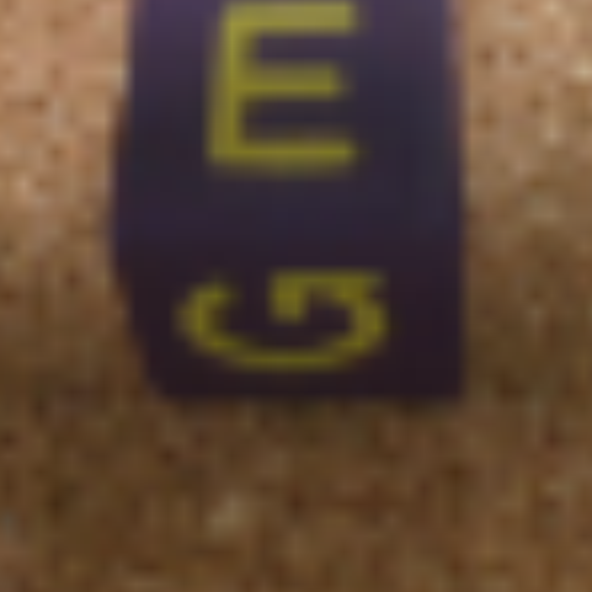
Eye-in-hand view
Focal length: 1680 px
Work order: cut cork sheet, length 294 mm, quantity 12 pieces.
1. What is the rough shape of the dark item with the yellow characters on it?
Roughly rectangular
2. I want to know how far the spot at (136, 232) is from the camera. Use mm. Leave out the unit.
162
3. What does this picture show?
It shows a blurry close-up of a dark purple object with yellow lettering against a speckled brown surface.
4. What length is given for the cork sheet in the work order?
The length given is 294 mm.
5. How far is the spot at (408, 360) to the spot at (408, 472)? Use mm. Leave out the unit.
12
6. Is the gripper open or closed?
No gripper is visible in the photo, so its state can't be told.
7. what depth is the purple block at (296, 184) at
Use mm. Leave out the unit.
162
8. Any idea how far the purple block at (296, 184) is from the spot at (136, 232)? Use mm. Leave out the unit.
16
